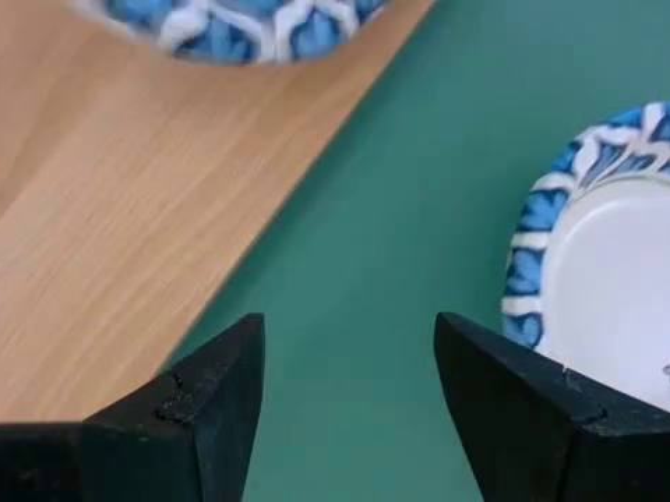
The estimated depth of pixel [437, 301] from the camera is 23.1 cm.
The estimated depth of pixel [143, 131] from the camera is 18.4 cm.
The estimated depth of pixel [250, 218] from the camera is 18.5 cm.
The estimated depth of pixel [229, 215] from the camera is 18.3 cm.
